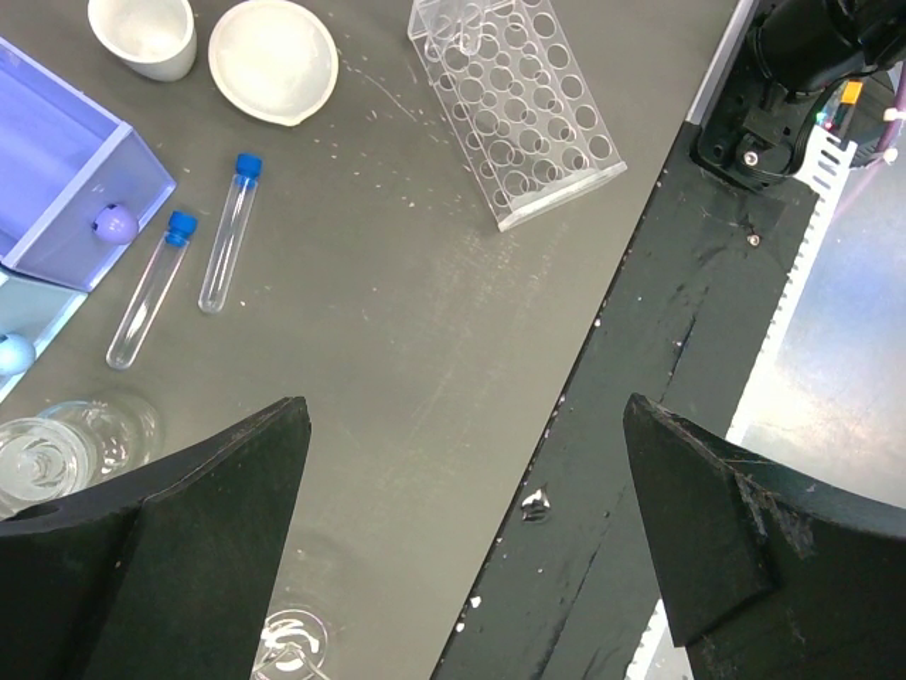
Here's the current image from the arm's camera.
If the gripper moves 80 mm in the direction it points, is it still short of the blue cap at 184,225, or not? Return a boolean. True
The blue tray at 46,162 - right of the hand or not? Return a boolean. False
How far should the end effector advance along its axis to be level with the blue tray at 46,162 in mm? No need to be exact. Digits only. 171
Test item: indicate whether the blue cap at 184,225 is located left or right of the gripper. left
